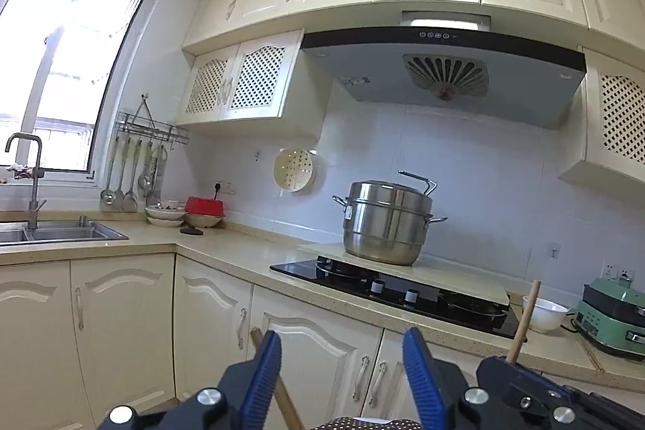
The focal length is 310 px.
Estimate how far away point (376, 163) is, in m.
1.29
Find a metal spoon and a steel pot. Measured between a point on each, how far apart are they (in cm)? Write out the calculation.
Metal spoon: at (130, 203), depth ≈ 128.6 cm
Steel pot: at (386, 217), depth ≈ 91.8 cm
Offset in the image plane ≈ 121.4 cm
Depth offset = 128.6 − 91.8 = 36.8 cm
Straight-line distance = √(offset in the image plane² + depth offset²) = √(121.4² + 36.8²) = 126.9 cm
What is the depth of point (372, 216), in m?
0.93
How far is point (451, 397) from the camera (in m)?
0.08
